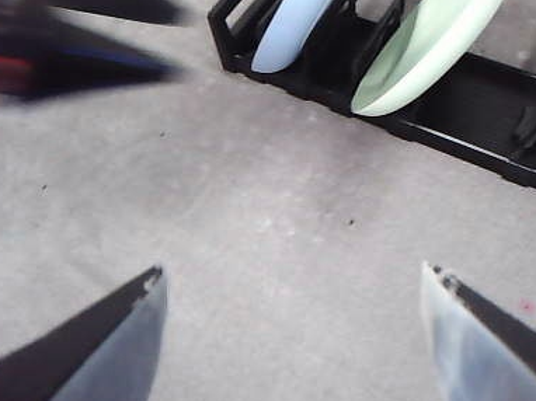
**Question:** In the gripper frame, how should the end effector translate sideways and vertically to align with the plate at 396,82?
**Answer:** right: 7.5 cm, down: 5.5 cm

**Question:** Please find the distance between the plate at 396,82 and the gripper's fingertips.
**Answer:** 40.2 cm

